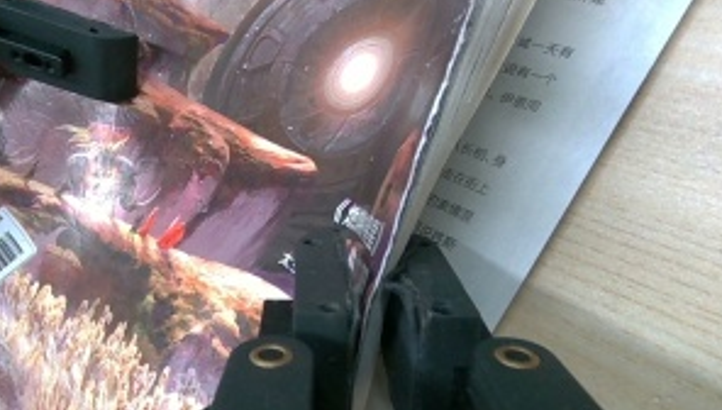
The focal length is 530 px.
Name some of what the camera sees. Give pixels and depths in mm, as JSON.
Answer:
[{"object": "magazine", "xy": [201, 174], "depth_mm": 148}, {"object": "tabletop", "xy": [701, 189], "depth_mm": 101}]

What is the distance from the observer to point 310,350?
68 millimetres

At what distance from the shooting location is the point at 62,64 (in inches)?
6.28

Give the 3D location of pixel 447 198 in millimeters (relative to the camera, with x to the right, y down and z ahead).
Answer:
(18, -1, 112)

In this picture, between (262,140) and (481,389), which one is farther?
(262,140)

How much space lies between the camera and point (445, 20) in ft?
0.36

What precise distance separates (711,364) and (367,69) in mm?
85

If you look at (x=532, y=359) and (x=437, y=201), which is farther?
(x=437, y=201)

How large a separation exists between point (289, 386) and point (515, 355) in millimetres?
30

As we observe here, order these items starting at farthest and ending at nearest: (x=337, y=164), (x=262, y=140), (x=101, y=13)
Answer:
1. (x=101, y=13)
2. (x=262, y=140)
3. (x=337, y=164)

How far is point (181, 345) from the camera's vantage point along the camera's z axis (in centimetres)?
12.3

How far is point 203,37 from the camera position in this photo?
16.4 centimetres

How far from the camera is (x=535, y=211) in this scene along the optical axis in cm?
11.3

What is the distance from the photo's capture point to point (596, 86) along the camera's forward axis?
11.7 cm

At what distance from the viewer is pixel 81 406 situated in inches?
5.38

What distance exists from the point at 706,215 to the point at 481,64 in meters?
0.05

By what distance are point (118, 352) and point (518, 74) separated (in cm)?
12.3

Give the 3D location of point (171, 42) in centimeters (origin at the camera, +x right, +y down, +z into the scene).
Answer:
(-6.1, -5.2, 16.8)
